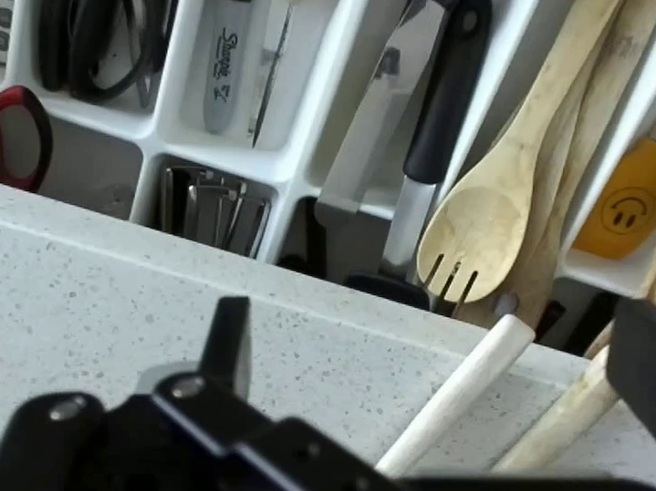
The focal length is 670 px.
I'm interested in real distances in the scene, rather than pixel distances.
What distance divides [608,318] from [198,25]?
1.181 feet

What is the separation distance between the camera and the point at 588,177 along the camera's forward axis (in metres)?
0.453

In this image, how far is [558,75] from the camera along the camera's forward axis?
0.415 metres

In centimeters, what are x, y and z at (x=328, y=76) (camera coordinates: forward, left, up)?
(41.8, 0.0, 10.6)

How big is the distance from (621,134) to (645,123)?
0.95 inches

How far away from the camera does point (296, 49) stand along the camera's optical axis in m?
0.433

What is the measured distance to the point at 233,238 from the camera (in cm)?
47.4

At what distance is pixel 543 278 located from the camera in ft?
1.505

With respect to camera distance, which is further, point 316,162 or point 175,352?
point 316,162

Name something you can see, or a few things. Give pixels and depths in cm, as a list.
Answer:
- spatula [627,206]: 47.3 cm
- tray [237,158]: 44.8 cm
- slotted spoon [488,201]: 43.4 cm
- stick [458,399]: 36.7 cm

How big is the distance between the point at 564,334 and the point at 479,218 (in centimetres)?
14.8

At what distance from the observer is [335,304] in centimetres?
36.1

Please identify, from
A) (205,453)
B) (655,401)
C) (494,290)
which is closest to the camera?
(205,453)

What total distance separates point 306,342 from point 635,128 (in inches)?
10.05

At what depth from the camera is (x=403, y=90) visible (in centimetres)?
42.0

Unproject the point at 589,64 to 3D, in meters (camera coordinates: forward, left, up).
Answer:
(0.421, -0.161, 0.112)

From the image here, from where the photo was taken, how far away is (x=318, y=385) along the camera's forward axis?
37.0 centimetres

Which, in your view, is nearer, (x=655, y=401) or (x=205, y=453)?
(x=205, y=453)
